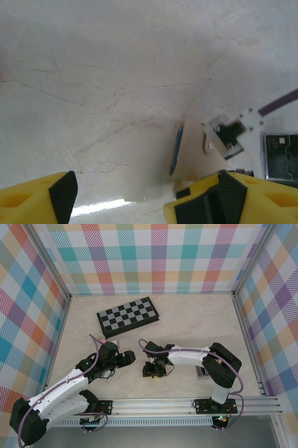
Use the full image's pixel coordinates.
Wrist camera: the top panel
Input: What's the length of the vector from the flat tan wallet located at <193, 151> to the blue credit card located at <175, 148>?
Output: 1.2 inches.
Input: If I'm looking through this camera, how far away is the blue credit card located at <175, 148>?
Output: 9.9 inches.
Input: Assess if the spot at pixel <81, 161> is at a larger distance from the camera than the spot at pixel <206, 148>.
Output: No.
